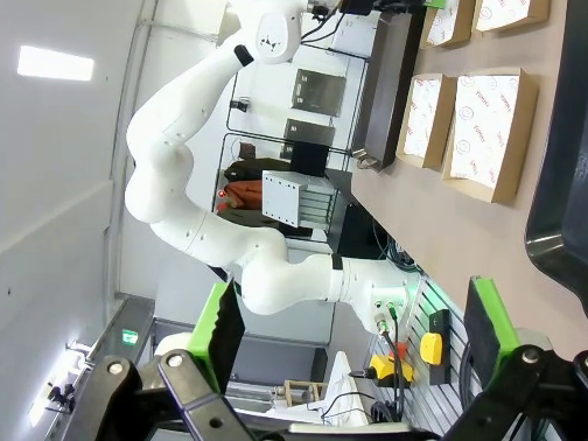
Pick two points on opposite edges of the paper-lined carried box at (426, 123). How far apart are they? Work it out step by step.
Physical size ≈ 14.6 cm
Opposite edges: (417, 165), (437, 74)
Size in pixels = √((437 − 417)² + (165 − 74)²) = 93 px
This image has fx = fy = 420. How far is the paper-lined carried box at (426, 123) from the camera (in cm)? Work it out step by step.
Distance from the camera = focal length × physical size / size in pixels = 420 × 14.6 / 93 = 65.9 cm
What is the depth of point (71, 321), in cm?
308.6
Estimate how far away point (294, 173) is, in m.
2.33
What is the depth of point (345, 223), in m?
1.75
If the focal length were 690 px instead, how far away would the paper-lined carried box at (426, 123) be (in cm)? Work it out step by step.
Distance from the camera = focal length × physical size / size in pixels = 690 × 14.6 / 93 = 108.3 cm
